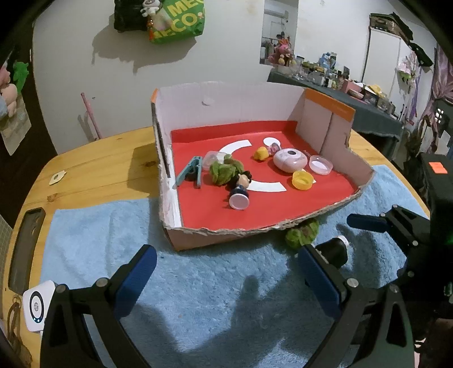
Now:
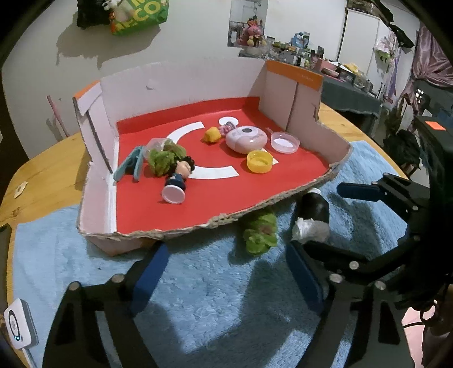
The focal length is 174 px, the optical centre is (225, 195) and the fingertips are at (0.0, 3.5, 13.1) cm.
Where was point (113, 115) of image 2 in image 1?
[168, 123]
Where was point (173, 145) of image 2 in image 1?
[234, 159]
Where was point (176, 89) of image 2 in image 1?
[228, 108]
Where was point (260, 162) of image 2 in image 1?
[302, 181]
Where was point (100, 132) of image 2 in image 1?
[163, 138]
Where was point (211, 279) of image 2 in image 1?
[266, 270]
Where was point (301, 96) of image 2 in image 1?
[335, 125]
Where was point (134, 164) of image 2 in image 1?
[196, 172]
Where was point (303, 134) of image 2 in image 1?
[334, 158]
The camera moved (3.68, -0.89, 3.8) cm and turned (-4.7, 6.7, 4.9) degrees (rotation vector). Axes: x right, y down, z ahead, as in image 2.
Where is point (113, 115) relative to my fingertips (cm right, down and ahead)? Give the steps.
In image 1: (168, 123)
Lens distortion: too large to triangulate
Depth ~ 20.7 cm
Right of the camera ~ -17.4 cm
Down from the camera ~ -12.5 cm
Offset = (right, down, depth) - fingertips = (-17.4, -12.5, 20.7) - (0.0, 3.5, 13.1) = (-17.4, -16.0, 7.6) cm
Between the fingers? no
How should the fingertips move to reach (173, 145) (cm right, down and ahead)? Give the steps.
In image 1: (234, 159)
Lens distortion: too large to triangulate
Depth ~ 17.8 cm
Right of the camera ~ -5.7 cm
Down from the camera ~ -5.5 cm
Offset = (right, down, depth) - fingertips = (-5.7, -5.5, 17.8) - (0.0, 3.5, 13.1) = (-5.7, -9.0, 4.7) cm
Between the fingers? no
